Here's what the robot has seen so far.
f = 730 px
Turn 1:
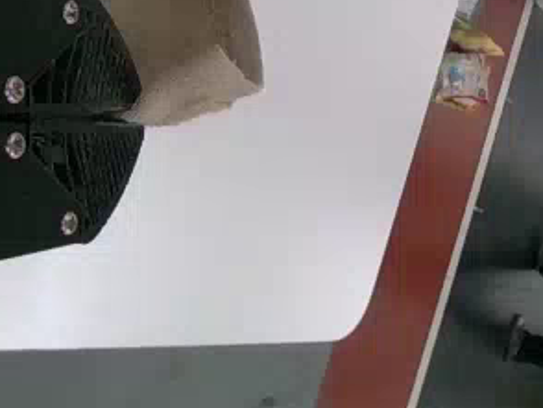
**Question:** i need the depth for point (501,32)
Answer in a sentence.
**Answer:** It's 289 cm away.

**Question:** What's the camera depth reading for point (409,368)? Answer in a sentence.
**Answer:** I'd say 301 cm.

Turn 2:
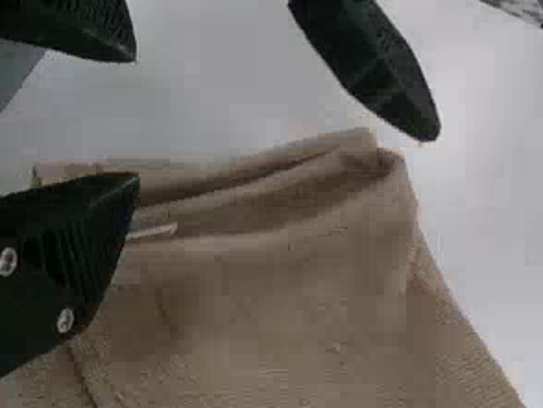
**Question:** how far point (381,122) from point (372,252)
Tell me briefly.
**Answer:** About 20 cm apart.

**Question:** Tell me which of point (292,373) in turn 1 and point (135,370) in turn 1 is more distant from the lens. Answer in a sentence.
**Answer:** It's point (292,373) in turn 1.

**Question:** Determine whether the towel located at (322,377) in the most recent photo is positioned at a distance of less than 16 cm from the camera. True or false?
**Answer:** False.

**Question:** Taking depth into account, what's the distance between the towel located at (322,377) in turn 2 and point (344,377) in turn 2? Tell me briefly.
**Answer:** roughly 1 cm

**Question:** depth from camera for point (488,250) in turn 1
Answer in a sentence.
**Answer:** The camera is 346 cm from point (488,250) in turn 1.

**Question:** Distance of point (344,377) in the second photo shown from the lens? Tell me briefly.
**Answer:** Roughly 31 cm from the viewpoint.

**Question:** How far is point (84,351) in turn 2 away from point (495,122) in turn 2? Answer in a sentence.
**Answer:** My estimate is 44 cm.

